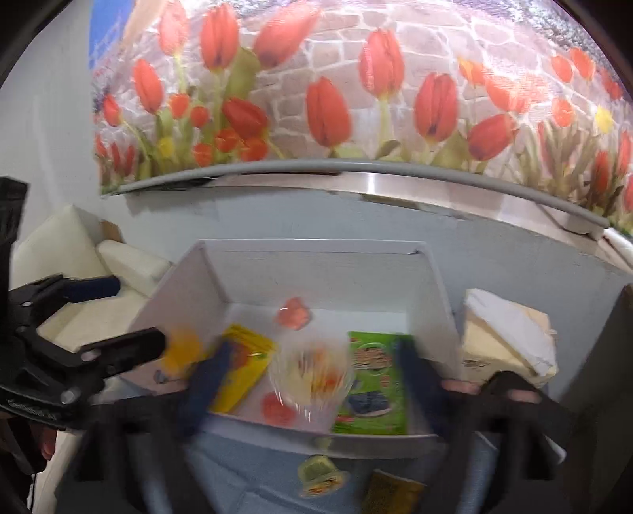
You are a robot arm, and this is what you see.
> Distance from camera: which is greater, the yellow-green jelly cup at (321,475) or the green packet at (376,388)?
the green packet
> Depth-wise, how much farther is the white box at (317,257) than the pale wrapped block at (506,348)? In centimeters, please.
11.4 centimetres
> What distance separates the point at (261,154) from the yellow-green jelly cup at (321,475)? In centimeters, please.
41.2 centimetres
